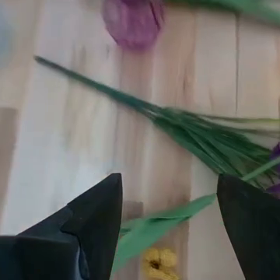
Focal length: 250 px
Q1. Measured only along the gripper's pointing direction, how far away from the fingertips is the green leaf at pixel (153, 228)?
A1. The approach-axis offset between the TCP and the green leaf at pixel (153, 228) is 0.086 m.

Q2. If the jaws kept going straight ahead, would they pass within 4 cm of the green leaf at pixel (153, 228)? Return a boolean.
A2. False

